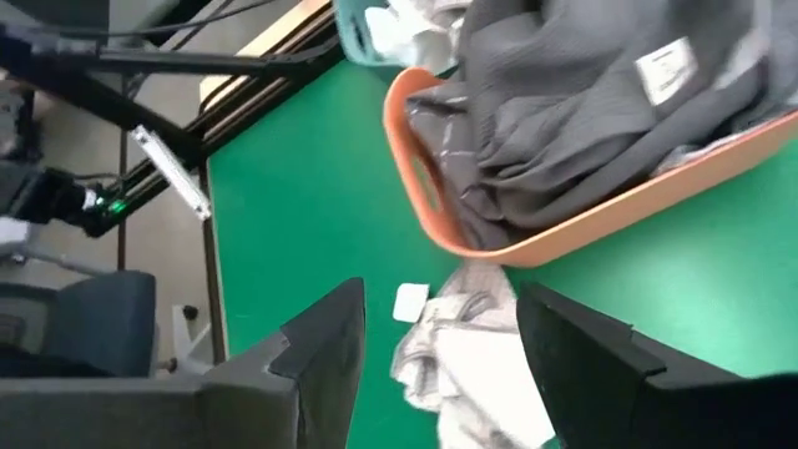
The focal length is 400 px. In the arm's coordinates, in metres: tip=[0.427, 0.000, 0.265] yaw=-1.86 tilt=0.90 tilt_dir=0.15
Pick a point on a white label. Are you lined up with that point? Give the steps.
White label: at (666, 66)
Going straight down, the gripper lands at: (571, 369)
Error right in the image ≈ 0.091 m
Error up in the image ≈ 0.142 m
Image right, in the arm's axes = (cos(yaw), sin(yaw)) = (cos(-1.86), sin(-1.86)) = (-0.285, -0.958)
Image up, in the arm's axes = (-sin(yaw), cos(yaw)) = (0.958, -0.285)
Move = error right × image right + error up × image up = 0.091 × (-0.285, -0.958) + 0.142 × (0.958, -0.285) = (0.110, -0.128) m
New position = tip + move = (0.427, 0.000) + (0.110, -0.128) = (0.537, -0.128) m
Length of the move = √(0.110² + (-0.128)²) = 0.169 m
Lined up (within 0.02 m)? 0.169 ≥ 0.02, so no
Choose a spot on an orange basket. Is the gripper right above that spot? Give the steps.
Orange basket: at (763, 141)
Going straight down, the gripper lands at: (571, 369)
Error right in the image ≈ 0.137 m
Error up in the image ≈ 0.115 m
Image right, in the arm's axes = (cos(yaw), sin(yaw)) = (cos(-1.86), sin(-1.86)) = (-0.285, -0.958)
Image up, in the arm's axes = (-sin(yaw), cos(yaw)) = (0.958, -0.285)
Move = error right × image right + error up × image up = 0.137 × (-0.285, -0.958) + 0.115 × (0.958, -0.285) = (0.071, -0.164) m
New position = tip + move = (0.427, 0.000) + (0.071, -0.164) = (0.498, -0.164) m
Length of the move = √(0.071² + (-0.164)²) = 0.179 m
Lined up (within 0.02 m)? 0.179 ≥ 0.02, so no
